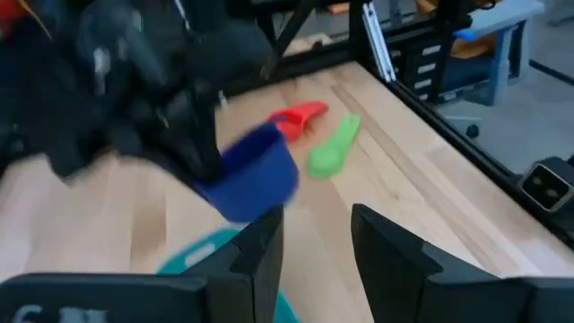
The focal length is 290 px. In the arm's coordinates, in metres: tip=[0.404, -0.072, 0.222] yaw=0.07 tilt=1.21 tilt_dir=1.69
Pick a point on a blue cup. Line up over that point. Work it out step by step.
Blue cup: pixel (256, 170)
Going straight down, the gripper lands: below the picture
Error right in the picture ≈ -0.038 m
Error up in the picture ≈ 0.071 m
Picture right, in the arm's axes = (cos(yaw), sin(yaw)) = (cos(0.07), sin(0.07)) = (0.998, 0.070)
Picture up, in the arm's axes = (-sin(yaw), cos(yaw)) = (-0.070, 0.998)
Move = error right × picture right + error up × picture up = -0.038 × (0.998, 0.070) + 0.071 × (-0.070, 0.998) = (-0.043, 0.068) m
Target = tip + move = (0.404, -0.072) + (-0.043, 0.068) = (0.361, -0.004) m
Distance to move = √((-0.043)² + 0.068²) = 0.080 m
Lined up already (within 0.02 m)? 0.080 ≥ 0.02, so no
